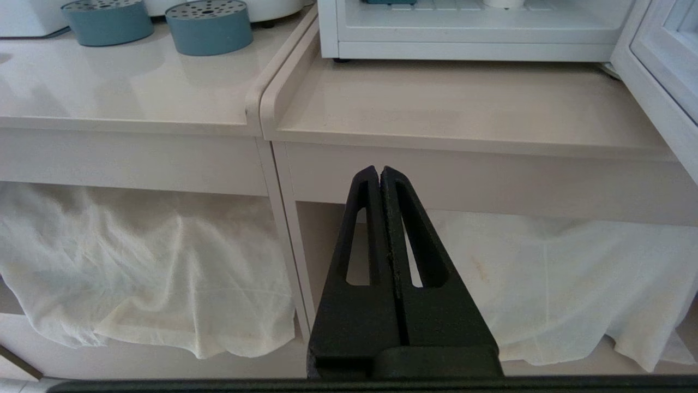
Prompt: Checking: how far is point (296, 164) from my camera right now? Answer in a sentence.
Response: Looking through the camera, point (296, 164) is about 38.9 centimetres away.

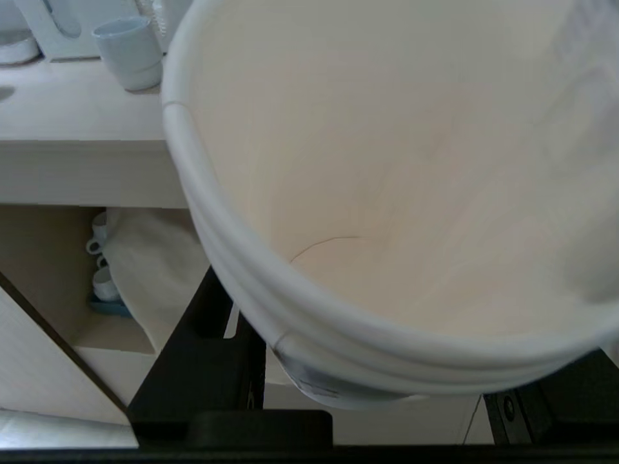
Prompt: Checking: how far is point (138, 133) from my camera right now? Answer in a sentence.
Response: Looking through the camera, point (138, 133) is about 48.1 centimetres away.

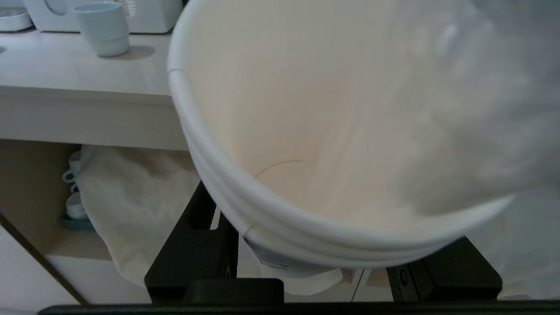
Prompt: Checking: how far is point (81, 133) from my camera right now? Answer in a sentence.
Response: Looking through the camera, point (81, 133) is about 46.0 centimetres away.

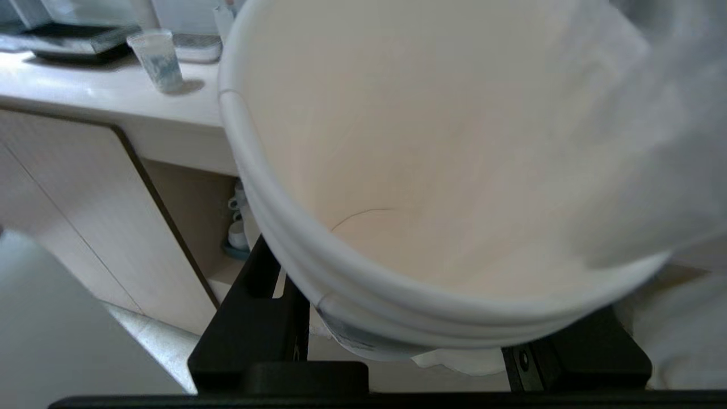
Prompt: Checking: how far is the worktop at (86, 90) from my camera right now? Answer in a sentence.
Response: Looking through the camera, the worktop at (86, 90) is about 73.0 centimetres away.

